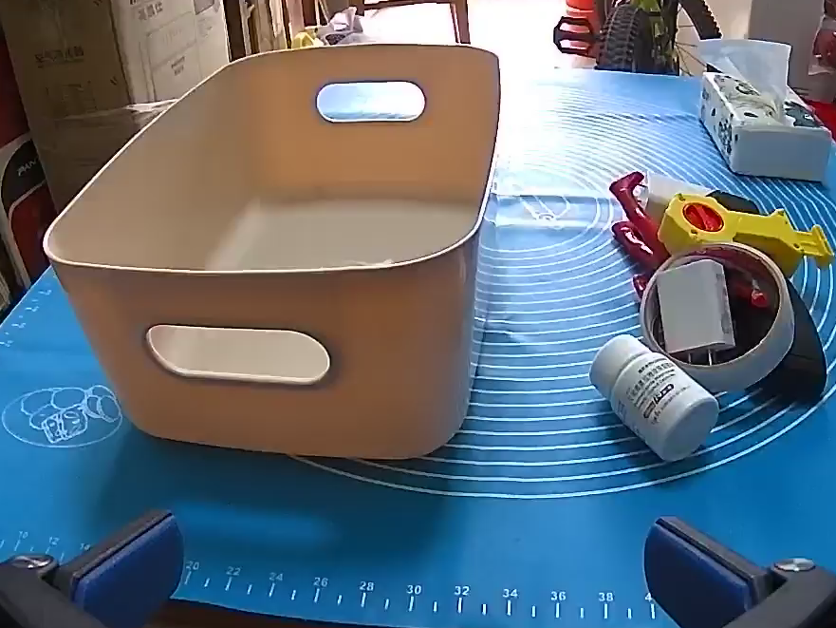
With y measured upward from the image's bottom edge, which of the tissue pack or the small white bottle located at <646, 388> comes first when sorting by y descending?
the tissue pack
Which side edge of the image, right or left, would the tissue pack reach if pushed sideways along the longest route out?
left
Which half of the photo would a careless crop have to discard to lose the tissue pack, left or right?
right
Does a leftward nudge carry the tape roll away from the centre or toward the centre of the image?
toward the centre
